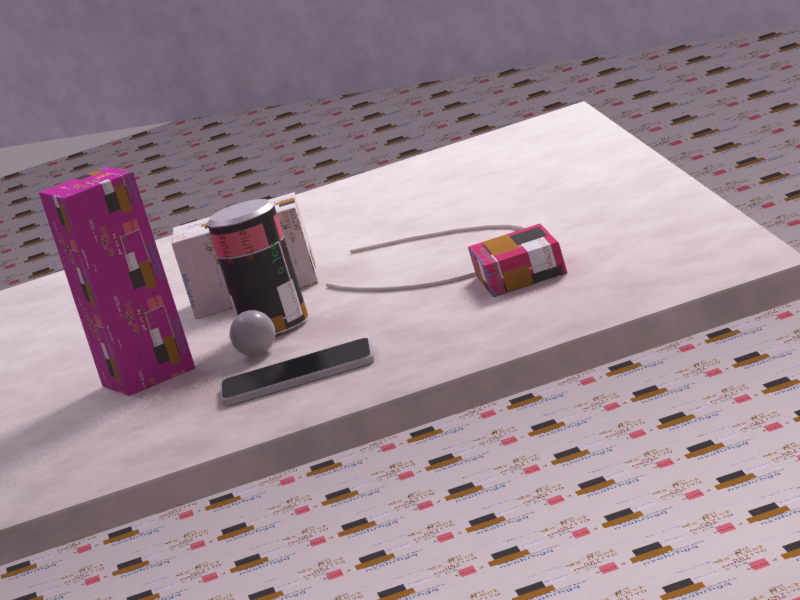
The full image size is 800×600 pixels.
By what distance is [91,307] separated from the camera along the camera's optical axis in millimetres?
3081

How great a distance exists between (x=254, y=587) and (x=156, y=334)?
4.441 ft

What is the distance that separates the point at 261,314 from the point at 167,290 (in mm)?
92

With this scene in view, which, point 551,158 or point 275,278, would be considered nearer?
point 275,278

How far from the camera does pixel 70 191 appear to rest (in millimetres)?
3054

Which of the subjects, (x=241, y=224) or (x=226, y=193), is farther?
(x=226, y=193)

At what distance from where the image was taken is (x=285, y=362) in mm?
3007

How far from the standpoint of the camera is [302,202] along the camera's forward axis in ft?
11.958

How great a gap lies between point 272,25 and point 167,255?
12.734 feet

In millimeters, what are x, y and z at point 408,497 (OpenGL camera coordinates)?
(12, -273, -4569)

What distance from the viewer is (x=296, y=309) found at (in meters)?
3.135

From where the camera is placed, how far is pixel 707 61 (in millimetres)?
6653

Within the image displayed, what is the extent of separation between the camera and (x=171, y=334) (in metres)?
3.095

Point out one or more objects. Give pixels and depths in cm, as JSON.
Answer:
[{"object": "phone", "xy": [296, 372], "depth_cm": 296.5}, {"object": "box", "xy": [117, 280], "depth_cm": 306.5}]

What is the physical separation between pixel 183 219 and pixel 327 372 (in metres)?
3.731

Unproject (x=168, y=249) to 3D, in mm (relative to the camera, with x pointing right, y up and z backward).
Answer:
(-253, 55, -3614)

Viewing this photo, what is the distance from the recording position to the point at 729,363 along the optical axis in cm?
472.8

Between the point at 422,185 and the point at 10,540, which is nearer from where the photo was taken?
the point at 10,540
